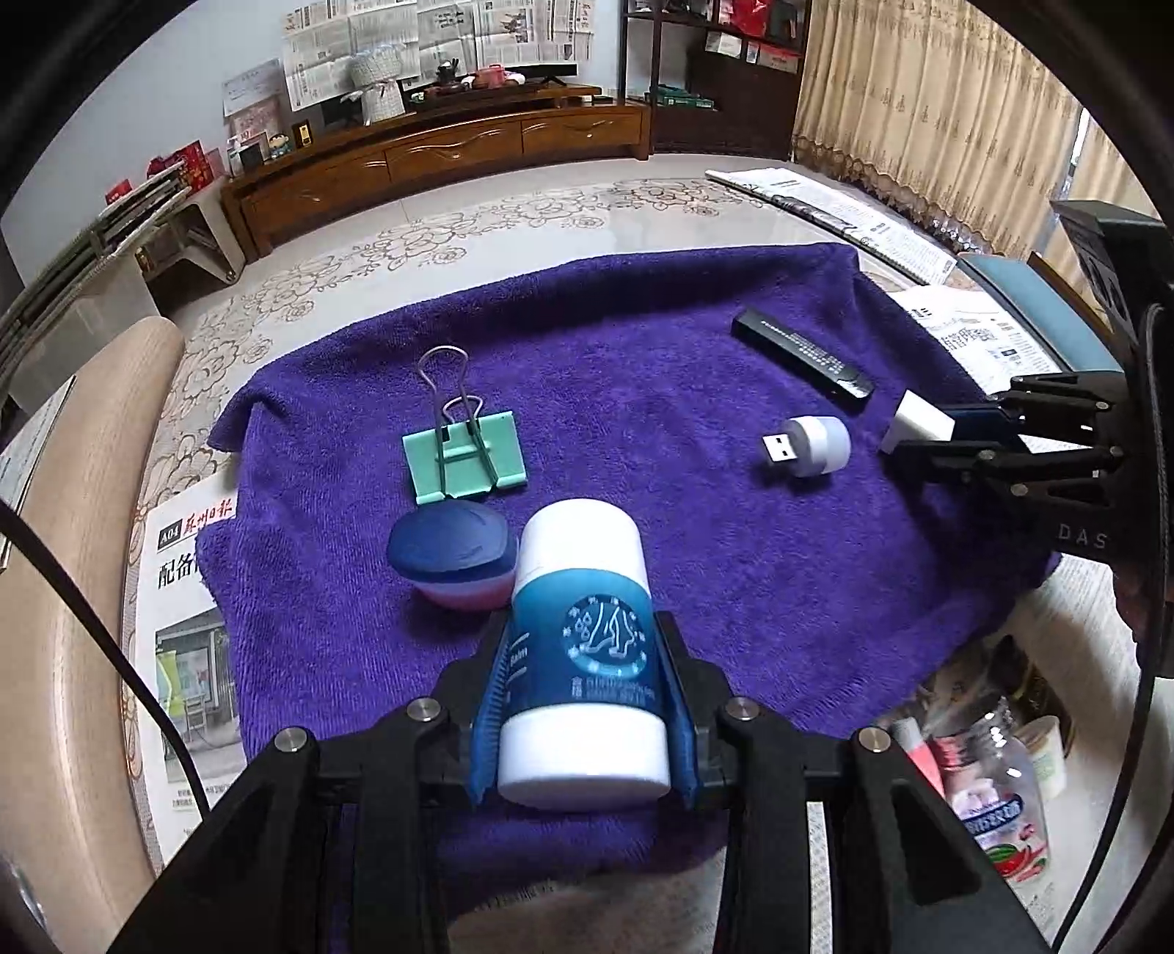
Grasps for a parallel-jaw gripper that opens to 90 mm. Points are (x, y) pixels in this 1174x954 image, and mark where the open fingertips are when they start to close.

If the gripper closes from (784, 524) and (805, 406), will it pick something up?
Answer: Yes

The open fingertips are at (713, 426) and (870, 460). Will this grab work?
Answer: Yes

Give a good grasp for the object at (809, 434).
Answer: [[749, 423], [853, 501]]

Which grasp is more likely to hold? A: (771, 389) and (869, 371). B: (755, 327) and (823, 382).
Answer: A

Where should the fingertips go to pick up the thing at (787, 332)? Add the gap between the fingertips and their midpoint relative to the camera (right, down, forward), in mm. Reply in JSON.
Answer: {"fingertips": [[775, 389], [836, 350]], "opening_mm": 63, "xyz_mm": [115, -72, 198]}

